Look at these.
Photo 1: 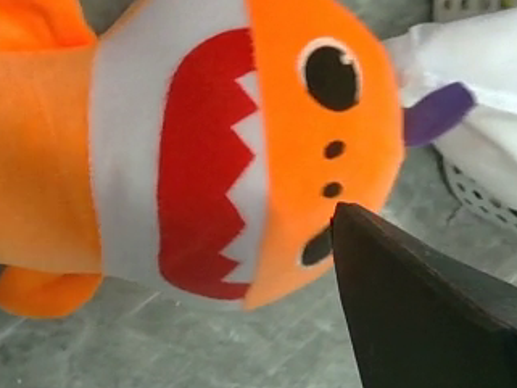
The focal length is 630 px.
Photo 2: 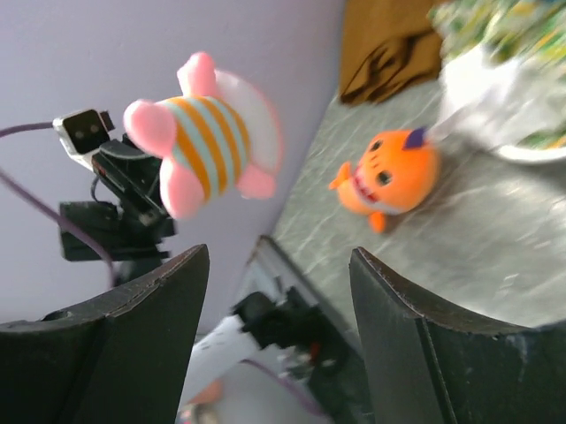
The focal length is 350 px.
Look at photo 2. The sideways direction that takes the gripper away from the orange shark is left.
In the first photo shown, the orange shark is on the left.
